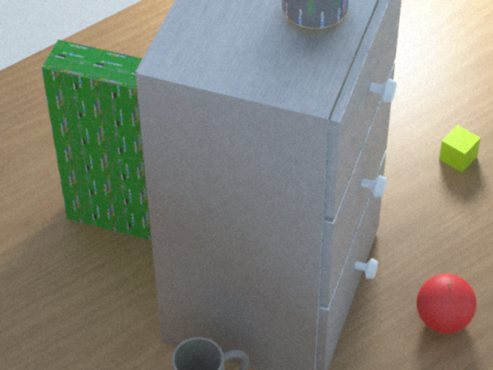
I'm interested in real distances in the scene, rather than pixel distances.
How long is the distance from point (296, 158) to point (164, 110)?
0.508 ft

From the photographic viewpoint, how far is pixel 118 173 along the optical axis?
1892mm

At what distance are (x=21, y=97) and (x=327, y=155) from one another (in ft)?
2.704

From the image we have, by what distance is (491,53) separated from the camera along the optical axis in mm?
2231

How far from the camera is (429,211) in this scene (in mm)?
2016

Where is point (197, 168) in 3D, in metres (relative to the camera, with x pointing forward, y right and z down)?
(1.567, -0.056, -0.019)

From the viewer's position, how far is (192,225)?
5.413 feet

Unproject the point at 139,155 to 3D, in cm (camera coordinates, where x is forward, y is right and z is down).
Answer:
(184.8, -14.3, -4.0)

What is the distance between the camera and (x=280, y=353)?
1.793 metres

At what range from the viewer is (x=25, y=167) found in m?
2.079

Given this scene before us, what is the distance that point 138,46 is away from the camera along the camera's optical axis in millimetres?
2248

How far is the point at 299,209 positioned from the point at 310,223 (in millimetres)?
25

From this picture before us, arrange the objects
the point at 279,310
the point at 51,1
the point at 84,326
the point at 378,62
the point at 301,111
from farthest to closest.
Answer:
1. the point at 51,1
2. the point at 84,326
3. the point at 279,310
4. the point at 378,62
5. the point at 301,111

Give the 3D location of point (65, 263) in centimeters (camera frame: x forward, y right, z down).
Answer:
(196.0, -25.8, 11.1)

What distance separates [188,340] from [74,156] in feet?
1.056

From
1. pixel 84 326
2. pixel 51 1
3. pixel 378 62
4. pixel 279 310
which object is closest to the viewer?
pixel 378 62

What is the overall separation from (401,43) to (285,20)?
74.5 cm

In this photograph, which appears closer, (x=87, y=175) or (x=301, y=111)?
(x=301, y=111)

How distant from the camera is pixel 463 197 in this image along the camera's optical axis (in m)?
2.033

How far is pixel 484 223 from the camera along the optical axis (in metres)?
2.000

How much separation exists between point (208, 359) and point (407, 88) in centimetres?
62.9

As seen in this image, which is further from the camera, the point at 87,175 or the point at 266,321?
the point at 87,175

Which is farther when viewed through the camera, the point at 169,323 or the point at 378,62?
the point at 169,323
